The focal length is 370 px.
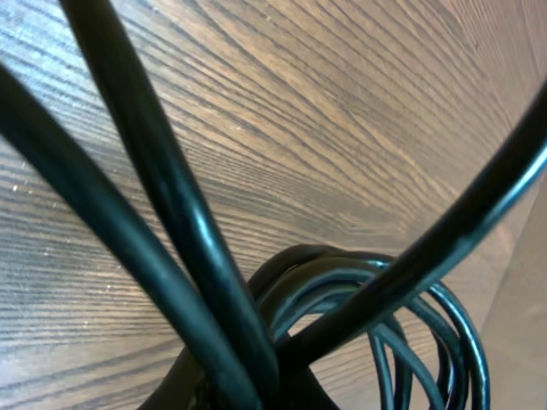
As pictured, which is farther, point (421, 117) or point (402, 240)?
point (402, 240)

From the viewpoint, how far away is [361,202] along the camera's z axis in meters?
0.302

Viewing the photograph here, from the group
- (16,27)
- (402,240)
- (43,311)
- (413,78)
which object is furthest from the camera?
(402,240)

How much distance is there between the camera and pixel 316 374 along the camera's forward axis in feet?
1.104

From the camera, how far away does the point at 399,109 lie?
301mm

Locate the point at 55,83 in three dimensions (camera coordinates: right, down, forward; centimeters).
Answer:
(-7.9, -4.4, 12.7)

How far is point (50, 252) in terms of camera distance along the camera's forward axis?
0.469ft

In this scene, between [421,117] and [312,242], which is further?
[421,117]

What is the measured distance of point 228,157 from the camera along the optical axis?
193 millimetres

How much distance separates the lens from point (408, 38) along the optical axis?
280 mm

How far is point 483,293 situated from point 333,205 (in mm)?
573

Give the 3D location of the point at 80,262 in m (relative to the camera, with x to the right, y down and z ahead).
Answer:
(-0.083, 0.025, 0.153)

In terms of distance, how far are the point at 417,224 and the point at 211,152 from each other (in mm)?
281

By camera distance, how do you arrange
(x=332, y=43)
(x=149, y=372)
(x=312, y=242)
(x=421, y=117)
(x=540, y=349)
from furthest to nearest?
(x=540, y=349)
(x=421, y=117)
(x=312, y=242)
(x=332, y=43)
(x=149, y=372)

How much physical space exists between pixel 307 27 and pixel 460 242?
0.174 meters

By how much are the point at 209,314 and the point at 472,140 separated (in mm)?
449

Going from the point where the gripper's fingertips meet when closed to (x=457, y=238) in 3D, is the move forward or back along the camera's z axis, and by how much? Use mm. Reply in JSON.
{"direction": "back", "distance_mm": 29}

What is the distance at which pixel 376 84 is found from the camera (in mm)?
269

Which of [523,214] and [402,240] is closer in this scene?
[402,240]

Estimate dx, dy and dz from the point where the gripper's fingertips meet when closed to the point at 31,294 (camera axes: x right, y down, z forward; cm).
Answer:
(-9.0, 0.2, 4.7)

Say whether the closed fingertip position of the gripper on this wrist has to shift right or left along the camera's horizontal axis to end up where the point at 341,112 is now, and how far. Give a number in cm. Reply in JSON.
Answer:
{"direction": "right", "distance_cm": 5.2}

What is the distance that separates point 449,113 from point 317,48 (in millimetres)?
211

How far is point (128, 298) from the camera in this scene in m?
0.175

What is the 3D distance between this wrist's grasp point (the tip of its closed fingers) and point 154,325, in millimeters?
115

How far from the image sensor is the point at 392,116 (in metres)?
0.297

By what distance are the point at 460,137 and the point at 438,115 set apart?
0.232 feet

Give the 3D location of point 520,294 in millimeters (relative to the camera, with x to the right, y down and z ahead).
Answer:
(491, 179, 767)
